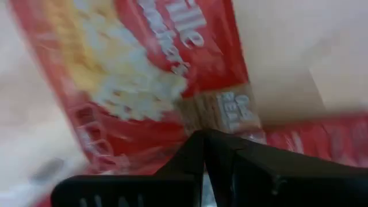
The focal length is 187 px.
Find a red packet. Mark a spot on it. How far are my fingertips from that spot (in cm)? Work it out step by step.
Where the fingertips would meet: at (202, 138), depth ≈ 11.0 cm
Red packet: at (144, 75), depth ≈ 10.0 cm
Ahead = object depth - fingertip depth = 10.0 - 11.0 = -1.0 cm
Right of the fingertips ≈ -3.2 cm
Down from the fingertips ≈ -3.5 cm
Straight-line distance = sqrt(ahead^2 + right^2 + down^2) = sqrt((-1.0)^2 + (-3.2)^2 + (-3.5)^2) = 4.8 cm
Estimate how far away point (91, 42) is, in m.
0.10
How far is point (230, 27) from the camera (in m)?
0.09
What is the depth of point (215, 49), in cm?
9.3
